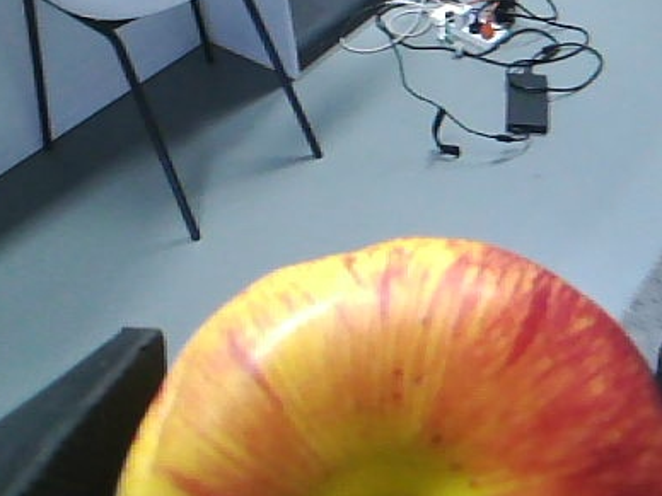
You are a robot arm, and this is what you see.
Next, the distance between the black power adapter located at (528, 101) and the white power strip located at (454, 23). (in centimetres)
36.5 cm.

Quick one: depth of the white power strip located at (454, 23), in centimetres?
228.0 cm.

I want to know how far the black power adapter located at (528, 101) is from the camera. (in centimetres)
205.8 cm.

